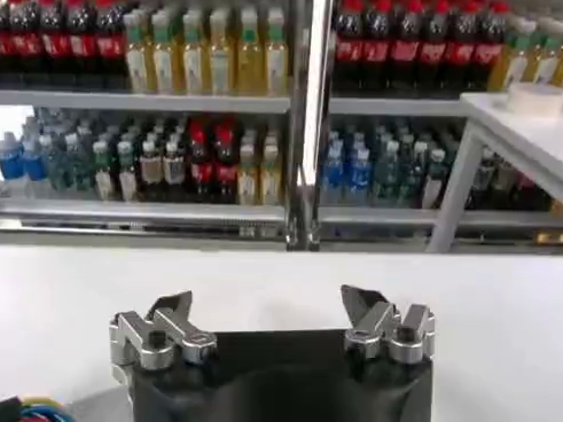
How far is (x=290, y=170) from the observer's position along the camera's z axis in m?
1.053

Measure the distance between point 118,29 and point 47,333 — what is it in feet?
3.026

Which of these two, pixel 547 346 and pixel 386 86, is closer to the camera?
pixel 547 346

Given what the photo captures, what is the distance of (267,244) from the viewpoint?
1.153 metres

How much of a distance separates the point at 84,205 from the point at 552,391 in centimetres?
118.1

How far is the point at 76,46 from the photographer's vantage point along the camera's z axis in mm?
947

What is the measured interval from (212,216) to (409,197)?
600 millimetres

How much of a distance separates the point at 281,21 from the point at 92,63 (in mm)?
509

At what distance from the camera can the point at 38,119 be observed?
4.110 feet

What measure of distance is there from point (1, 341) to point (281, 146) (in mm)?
975

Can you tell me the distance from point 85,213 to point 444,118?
1183mm

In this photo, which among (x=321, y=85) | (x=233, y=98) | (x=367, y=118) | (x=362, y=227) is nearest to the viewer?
(x=321, y=85)

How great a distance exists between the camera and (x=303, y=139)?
3.228ft

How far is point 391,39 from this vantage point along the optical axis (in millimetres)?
991

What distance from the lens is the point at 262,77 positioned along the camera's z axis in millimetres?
1010

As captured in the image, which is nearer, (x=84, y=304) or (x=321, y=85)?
(x=84, y=304)

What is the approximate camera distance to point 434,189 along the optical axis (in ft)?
3.796

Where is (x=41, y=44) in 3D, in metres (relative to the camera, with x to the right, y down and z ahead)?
(-0.621, -0.431, 0.948)

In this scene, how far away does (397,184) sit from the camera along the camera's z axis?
1.161m

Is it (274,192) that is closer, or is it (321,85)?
(321,85)

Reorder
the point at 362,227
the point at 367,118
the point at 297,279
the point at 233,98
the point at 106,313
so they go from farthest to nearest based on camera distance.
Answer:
1. the point at 367,118
2. the point at 362,227
3. the point at 233,98
4. the point at 297,279
5. the point at 106,313

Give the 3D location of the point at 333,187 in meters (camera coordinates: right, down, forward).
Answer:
(0.151, -0.069, 1.135)

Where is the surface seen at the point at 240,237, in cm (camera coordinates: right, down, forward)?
(-12.8, 8.3, 116.1)
